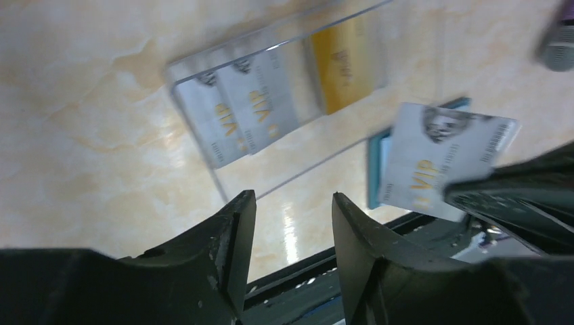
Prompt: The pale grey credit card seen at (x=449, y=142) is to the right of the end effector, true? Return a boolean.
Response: true

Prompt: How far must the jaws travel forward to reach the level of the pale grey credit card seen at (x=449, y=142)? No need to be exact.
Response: about 3 cm

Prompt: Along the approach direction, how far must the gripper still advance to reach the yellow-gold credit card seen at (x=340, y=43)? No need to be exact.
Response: about 16 cm

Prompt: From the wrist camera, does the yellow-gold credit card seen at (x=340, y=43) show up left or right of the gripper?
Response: right

